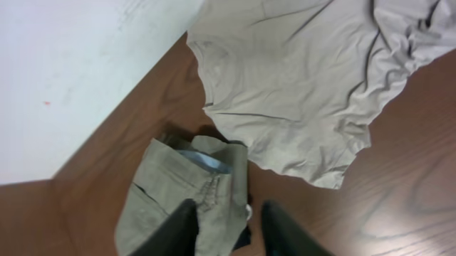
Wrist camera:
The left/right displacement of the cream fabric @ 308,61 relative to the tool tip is 0.154 meters to the right.
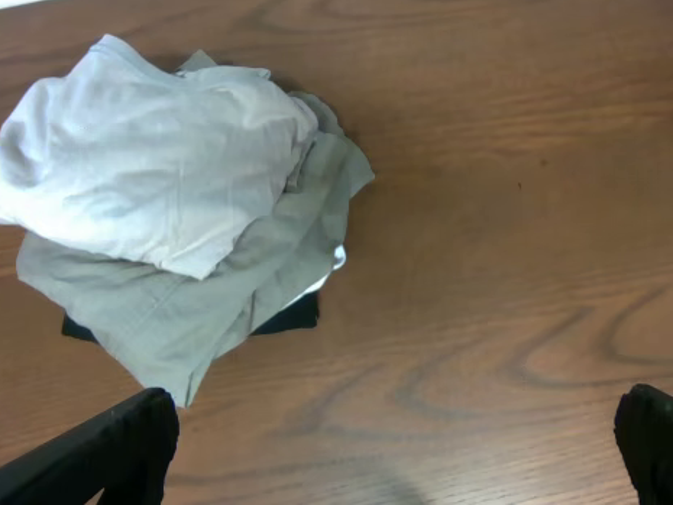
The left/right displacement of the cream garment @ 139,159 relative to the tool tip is 0.187 meters to the left.
